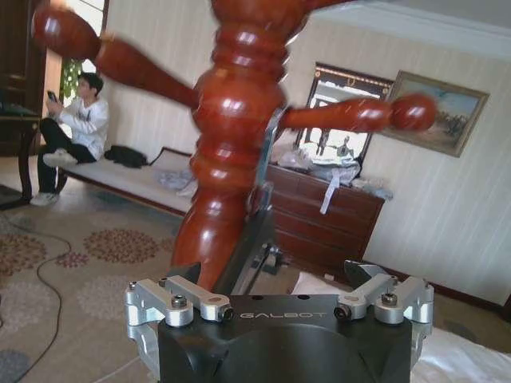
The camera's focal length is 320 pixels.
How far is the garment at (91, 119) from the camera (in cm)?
313.8
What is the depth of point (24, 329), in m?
1.60
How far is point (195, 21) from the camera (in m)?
3.28
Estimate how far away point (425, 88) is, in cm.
295.0
